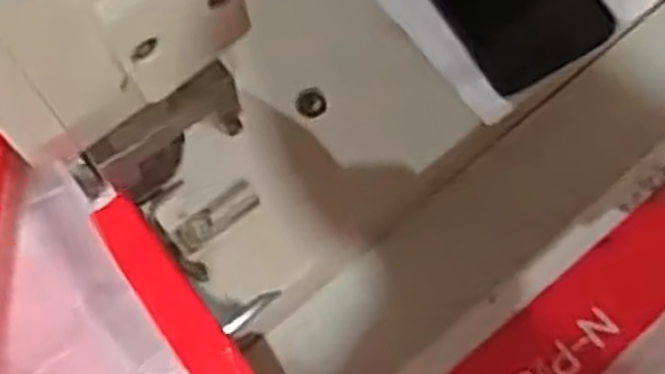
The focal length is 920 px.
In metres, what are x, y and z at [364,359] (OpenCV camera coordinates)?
(0.017, 0.090, 0.504)

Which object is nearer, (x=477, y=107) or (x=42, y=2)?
(x=42, y=2)

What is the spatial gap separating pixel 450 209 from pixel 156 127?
0.567 ft

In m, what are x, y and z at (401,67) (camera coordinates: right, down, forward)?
(0.037, -0.065, 0.498)

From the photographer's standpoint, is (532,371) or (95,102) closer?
(95,102)

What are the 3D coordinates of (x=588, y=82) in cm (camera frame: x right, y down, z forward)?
(14.5, -6.0, 52.4)

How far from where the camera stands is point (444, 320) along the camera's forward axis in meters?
0.507

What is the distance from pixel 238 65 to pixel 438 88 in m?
0.109

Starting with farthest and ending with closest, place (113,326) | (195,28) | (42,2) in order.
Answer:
(113,326) → (195,28) → (42,2)

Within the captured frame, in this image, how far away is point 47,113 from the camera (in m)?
0.330

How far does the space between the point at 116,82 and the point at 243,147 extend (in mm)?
150

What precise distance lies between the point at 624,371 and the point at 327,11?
0.811 feet

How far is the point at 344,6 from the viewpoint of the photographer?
509 mm

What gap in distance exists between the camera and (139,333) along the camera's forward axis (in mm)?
456

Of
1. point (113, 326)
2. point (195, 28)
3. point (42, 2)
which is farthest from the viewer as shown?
point (113, 326)

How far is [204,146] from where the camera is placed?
0.484 meters

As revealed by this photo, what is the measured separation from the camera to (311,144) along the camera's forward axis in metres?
0.489

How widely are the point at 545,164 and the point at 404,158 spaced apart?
8.7 centimetres

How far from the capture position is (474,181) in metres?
0.505

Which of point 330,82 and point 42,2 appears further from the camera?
point 330,82

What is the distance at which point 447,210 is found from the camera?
50.5cm

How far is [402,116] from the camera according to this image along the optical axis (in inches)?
19.33

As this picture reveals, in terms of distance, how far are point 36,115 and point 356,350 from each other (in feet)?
0.789
